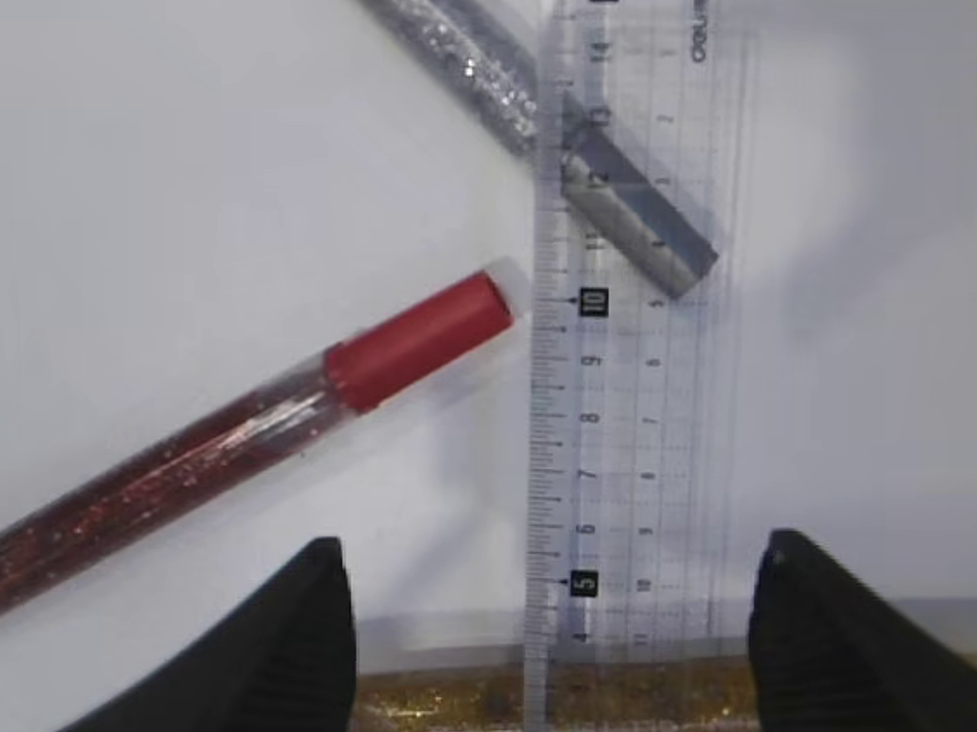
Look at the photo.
Suppose the red glitter glue located at x=242, y=438 and the silver glitter glue located at x=519, y=118 trade spots. Would the red glitter glue located at x=242, y=438 then be the one farther left in the image?
no
Suppose the red glitter glue located at x=242, y=438 and the gold glitter glue located at x=638, y=694 swapped positions. From the camera's view, which side of the red glitter glue located at x=242, y=438 would the gold glitter glue located at x=638, y=694 sit on, right or left?
left
Which side, left or right, should the arm veer to avoid clipping the gold glitter glue located at x=638, y=694?
left
